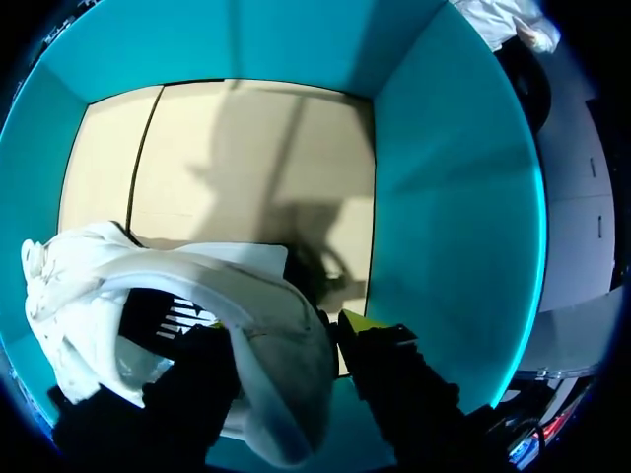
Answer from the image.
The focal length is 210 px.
- Does the point at (450, 252) or the point at (241, 169) sit farther from the camera?
= point at (241, 169)
- I want the one farther from the camera, the point at (436, 318) or the point at (207, 83).
= point at (207, 83)
- At what distance from the camera does the point at (163, 198) appear? Give it in mm. Number only.
= 139
- distance camera the point at (170, 307)
Give it in mm. Number only.
= 104
- Please report the distance between the lens and the point at (375, 276). Give it in mm. Number only.
= 160
